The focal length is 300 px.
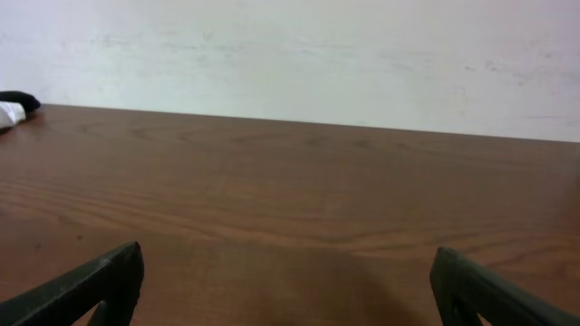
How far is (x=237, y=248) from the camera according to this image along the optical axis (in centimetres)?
31.9

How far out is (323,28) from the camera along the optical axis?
1.731 ft

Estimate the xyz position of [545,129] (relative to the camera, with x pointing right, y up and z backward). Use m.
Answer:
(0.507, 0.065, -0.572)

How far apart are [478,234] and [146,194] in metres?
0.424

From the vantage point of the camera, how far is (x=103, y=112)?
633 mm

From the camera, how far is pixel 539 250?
1.078 feet

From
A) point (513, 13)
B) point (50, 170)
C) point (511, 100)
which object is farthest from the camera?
point (511, 100)

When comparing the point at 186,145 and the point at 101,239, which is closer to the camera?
the point at 101,239

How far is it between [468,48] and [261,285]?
1.730 ft

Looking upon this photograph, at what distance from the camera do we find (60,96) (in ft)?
2.159

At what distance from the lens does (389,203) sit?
1.296 ft

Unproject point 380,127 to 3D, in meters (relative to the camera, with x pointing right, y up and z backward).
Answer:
(0.192, 0.072, -0.608)

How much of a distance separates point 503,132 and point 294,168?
44.6cm

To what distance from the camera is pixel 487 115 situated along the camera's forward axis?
572 millimetres

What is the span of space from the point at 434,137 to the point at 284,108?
1.002 feet

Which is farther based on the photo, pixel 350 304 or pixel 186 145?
pixel 186 145

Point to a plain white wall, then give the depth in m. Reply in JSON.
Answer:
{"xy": [290, 54], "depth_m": 0.558}

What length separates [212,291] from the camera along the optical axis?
27.4cm
